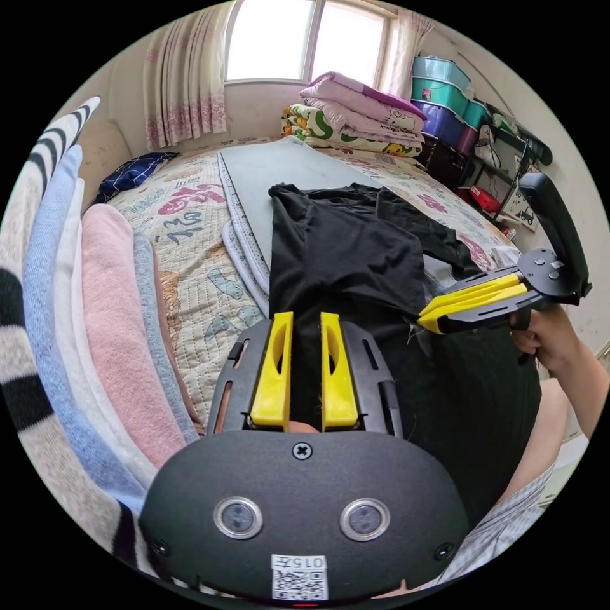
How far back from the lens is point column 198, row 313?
0.235 meters
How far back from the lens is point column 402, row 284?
0.252 meters
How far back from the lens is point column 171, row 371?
0.149 meters
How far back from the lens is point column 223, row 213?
0.370 meters
